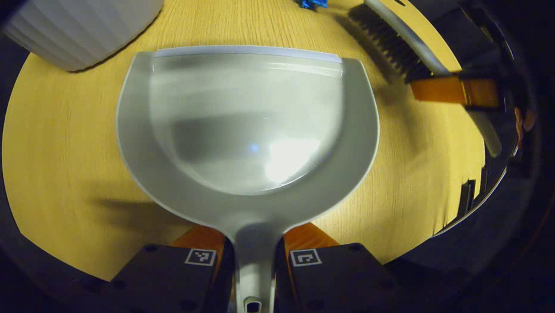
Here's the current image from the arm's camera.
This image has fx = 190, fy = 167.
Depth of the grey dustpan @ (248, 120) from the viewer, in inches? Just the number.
6
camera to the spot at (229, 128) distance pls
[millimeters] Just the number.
143
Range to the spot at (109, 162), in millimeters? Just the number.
128
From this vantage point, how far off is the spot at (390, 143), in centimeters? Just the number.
19
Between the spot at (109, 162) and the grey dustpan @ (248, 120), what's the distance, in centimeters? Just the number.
14
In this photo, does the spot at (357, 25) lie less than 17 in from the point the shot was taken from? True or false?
true
